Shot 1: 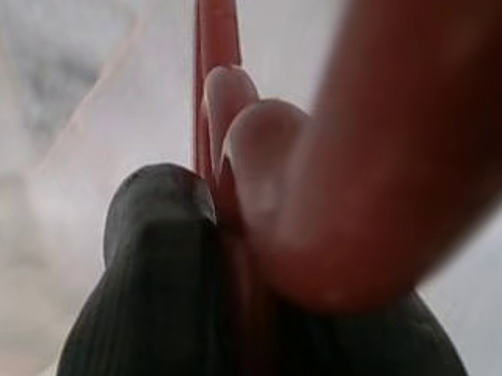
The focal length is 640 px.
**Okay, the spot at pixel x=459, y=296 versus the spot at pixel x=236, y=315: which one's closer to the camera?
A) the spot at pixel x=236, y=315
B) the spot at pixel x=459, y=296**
A) the spot at pixel x=236, y=315

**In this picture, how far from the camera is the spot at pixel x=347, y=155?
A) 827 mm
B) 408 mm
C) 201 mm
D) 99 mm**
D) 99 mm

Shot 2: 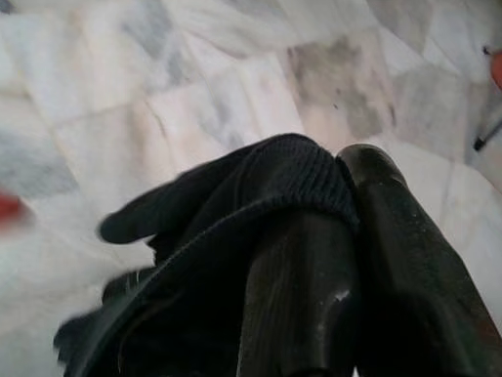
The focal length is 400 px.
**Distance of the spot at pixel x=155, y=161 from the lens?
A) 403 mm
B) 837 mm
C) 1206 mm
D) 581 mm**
B) 837 mm

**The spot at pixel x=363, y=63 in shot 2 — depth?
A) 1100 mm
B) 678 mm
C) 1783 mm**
A) 1100 mm

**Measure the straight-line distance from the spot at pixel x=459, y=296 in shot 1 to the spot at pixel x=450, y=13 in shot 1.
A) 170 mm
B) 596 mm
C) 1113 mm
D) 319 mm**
B) 596 mm

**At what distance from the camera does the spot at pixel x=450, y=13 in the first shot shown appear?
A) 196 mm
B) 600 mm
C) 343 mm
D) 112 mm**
D) 112 mm

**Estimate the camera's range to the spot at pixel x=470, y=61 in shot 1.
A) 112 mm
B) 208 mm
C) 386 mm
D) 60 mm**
A) 112 mm

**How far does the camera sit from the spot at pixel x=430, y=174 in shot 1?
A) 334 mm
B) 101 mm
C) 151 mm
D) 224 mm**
B) 101 mm

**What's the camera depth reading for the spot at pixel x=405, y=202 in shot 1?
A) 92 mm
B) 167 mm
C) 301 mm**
A) 92 mm

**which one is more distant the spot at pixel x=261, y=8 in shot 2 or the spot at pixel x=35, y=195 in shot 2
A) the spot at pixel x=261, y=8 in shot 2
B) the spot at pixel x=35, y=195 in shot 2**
A) the spot at pixel x=261, y=8 in shot 2

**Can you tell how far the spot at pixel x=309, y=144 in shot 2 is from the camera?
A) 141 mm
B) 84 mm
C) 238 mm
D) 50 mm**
B) 84 mm

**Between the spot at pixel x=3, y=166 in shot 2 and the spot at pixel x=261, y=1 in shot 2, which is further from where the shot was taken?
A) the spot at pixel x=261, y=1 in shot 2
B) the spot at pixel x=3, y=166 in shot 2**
A) the spot at pixel x=261, y=1 in shot 2

